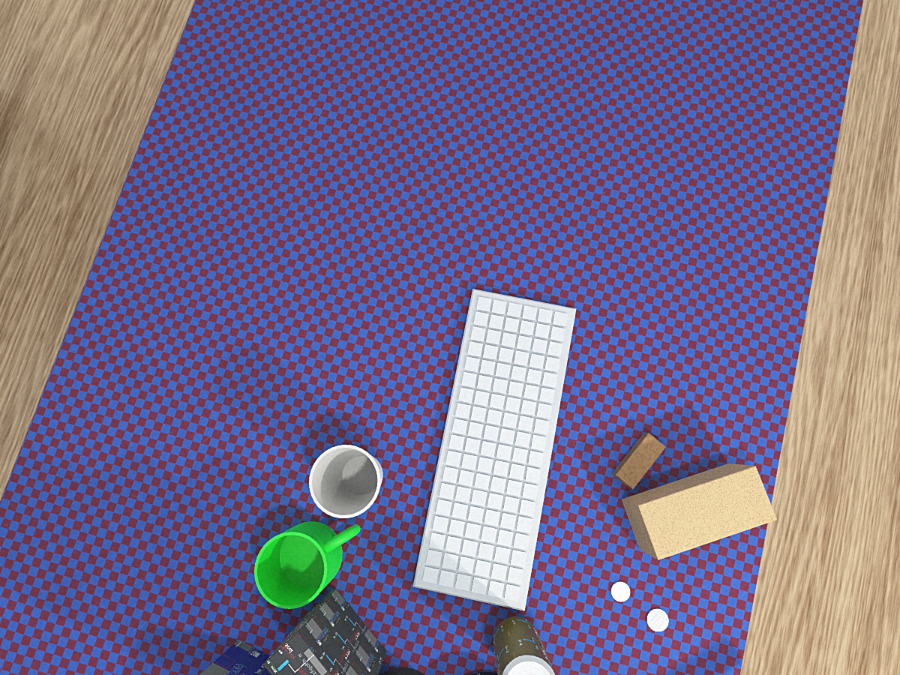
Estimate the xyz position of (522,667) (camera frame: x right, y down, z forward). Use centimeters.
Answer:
(6.7, 30.7, 55.7)

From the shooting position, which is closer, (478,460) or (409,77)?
(478,460)

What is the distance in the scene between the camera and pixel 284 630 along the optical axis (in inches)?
27.21

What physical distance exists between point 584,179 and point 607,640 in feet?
1.838

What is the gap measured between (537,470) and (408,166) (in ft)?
1.380

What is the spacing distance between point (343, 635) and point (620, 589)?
317 mm

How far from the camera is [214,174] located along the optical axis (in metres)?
0.788

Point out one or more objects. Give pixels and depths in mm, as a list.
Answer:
- keyboard (496, 451): 708 mm

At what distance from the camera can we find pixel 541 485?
0.701 m

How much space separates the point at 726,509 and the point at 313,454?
1.546 feet

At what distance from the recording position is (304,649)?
531mm

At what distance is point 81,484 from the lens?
72.3 cm

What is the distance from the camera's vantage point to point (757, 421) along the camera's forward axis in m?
0.723

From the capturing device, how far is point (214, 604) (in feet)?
2.287

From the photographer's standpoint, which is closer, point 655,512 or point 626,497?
point 655,512

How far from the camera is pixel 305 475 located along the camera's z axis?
28.36 inches

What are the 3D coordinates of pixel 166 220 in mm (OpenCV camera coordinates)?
(-369, -153, 778)

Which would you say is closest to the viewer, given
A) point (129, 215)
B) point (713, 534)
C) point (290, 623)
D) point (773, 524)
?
point (713, 534)
